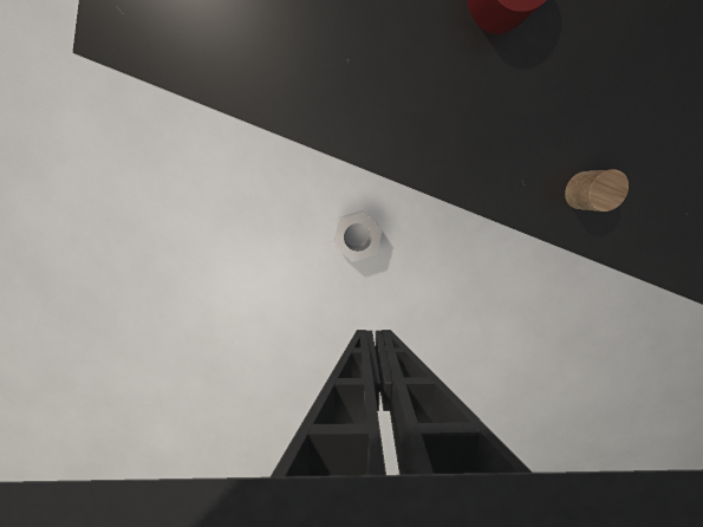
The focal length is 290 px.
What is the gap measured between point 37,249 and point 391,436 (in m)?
0.326

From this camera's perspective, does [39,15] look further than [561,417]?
No

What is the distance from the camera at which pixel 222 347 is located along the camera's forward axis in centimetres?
24.3

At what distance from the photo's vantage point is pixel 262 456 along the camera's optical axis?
0.274 m

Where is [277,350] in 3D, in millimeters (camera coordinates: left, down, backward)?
(63, 73, -246)

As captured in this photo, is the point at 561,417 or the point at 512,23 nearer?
the point at 512,23

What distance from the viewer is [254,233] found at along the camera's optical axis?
220mm

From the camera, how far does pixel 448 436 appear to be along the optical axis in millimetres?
62

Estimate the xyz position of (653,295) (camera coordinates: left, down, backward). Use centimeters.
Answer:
(-26.3, 2.8, -24.7)

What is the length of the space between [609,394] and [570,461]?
83 mm

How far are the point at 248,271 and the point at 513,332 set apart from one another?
22.9 cm

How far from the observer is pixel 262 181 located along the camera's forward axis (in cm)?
21.0

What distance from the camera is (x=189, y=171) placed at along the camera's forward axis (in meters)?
0.207

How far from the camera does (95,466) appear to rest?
269 mm

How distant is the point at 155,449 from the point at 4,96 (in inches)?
11.46

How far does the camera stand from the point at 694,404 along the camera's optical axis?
280mm

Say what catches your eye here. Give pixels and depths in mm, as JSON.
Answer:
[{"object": "cylinder", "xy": [597, 190], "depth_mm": 198}, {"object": "nut", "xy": [359, 249], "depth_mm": 213}]
